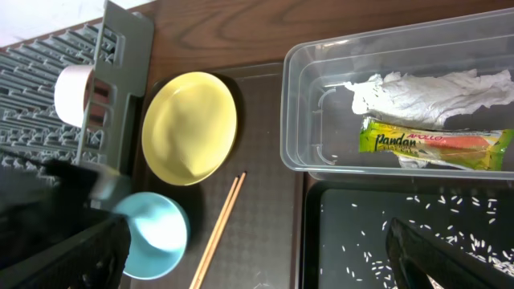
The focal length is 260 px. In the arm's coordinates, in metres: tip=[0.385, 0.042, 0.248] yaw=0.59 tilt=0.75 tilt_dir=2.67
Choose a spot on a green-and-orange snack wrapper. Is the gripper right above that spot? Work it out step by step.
Green-and-orange snack wrapper: pixel (468, 149)
Spot straight below the gripper: (339, 211)
Gap right in the image ≈ 0.132 m
Gap up in the image ≈ 0.064 m
Image right, in the arm's axes = (cos(yaw), sin(yaw)) = (cos(0.59), sin(0.59)) = (0.831, 0.556)
Image up, in the arm's axes = (-sin(yaw), cos(yaw)) = (-0.556, 0.831)
Move = gap right · image right + gap up · image up = 0.132 · (0.831, 0.556) + 0.064 · (-0.556, 0.831) = (0.074, 0.127) m
Target = tip + move = (0.385, 0.042) + (0.074, 0.127) = (0.459, 0.169) m
Length of the move = √(0.074² + 0.127²) = 0.147 m
Lined up (within 0.02 m)? 0.147 ≥ 0.02, so no
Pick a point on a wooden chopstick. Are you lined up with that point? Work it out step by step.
Wooden chopstick: pixel (222, 221)
Spot straight below the gripper: (339, 211)
Gap right in the image ≈ -0.164 m
Gap up in the image ≈ -0.018 m
Image right, in the arm's axes = (cos(yaw), sin(yaw)) = (cos(0.59), sin(0.59)) = (0.831, 0.556)
Image up, in the arm's axes = (-sin(yaw), cos(yaw)) = (-0.556, 0.831)
Move = gap right · image right + gap up · image up = -0.164 · (0.831, 0.556) + (-0.018) · (-0.556, 0.831) = (-0.126, -0.106) m
Target = tip + move = (0.385, 0.042) + (-0.126, -0.106) = (0.259, -0.064) m
Length of the move = √((-0.126)² + (-0.106)²) = 0.165 m
Lined up (within 0.02 m)? 0.165 ≥ 0.02, so no
